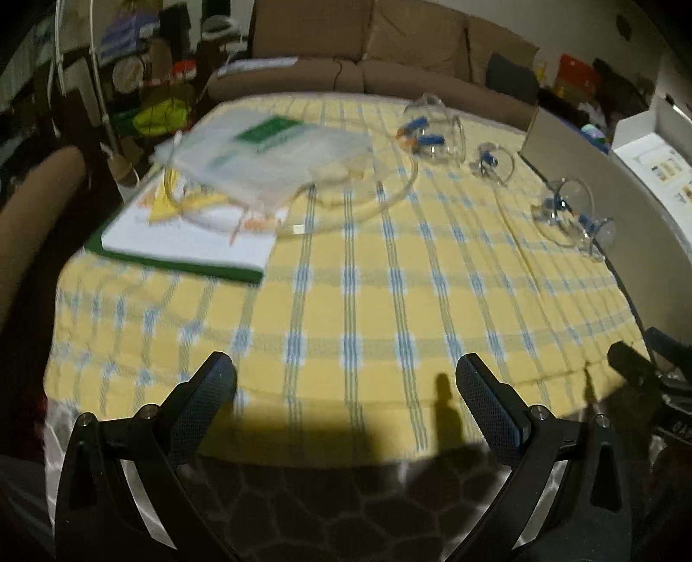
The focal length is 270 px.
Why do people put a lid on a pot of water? A lid traps heat, so the water boils faster.
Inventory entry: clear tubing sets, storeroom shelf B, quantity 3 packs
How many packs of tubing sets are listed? The entry lists 3 packs.
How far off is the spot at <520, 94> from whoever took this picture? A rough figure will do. 103 centimeters.
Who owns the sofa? I can't tell who owns the sofa from the photo.
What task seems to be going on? Handling or sorting clear tubing and plastic items
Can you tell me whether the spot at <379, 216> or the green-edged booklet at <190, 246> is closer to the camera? The green-edged booklet at <190, 246>.
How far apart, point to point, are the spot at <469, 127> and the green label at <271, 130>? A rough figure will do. 37 centimeters.
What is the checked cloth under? It is under clear plastic items, clear tubing and some papers.
